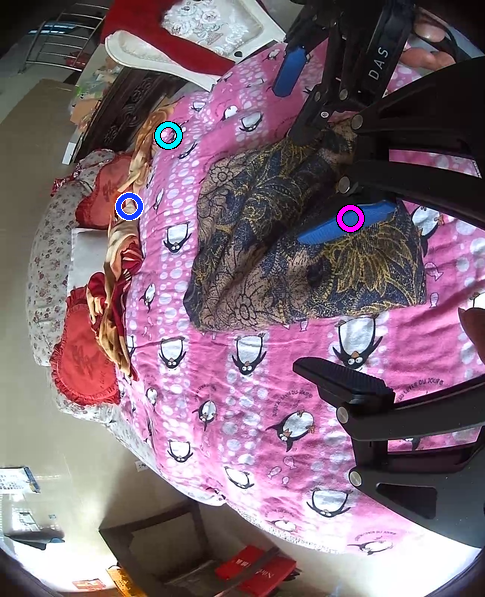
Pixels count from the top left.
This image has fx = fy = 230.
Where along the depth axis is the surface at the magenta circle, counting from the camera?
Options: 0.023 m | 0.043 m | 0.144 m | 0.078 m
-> 0.078 m
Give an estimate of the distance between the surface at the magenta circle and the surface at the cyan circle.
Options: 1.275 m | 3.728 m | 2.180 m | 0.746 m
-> 0.746 m
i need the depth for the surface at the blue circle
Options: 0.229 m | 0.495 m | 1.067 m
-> 0.495 m
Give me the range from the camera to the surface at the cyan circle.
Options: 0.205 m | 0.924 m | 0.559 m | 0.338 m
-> 0.559 m
